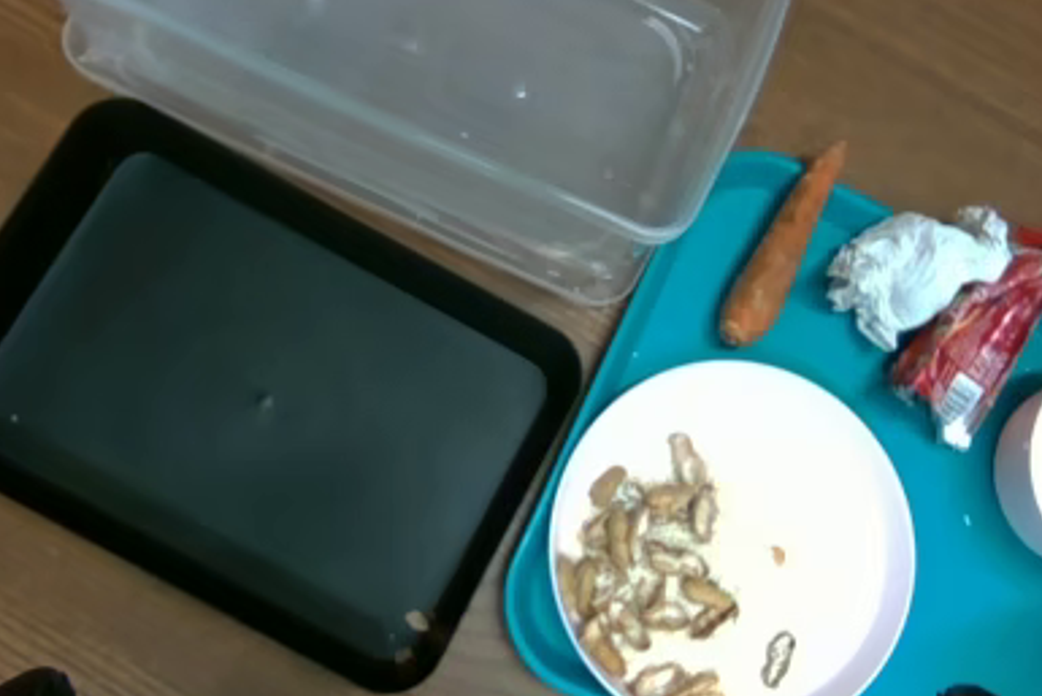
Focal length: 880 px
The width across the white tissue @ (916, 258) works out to 5.1 cm.
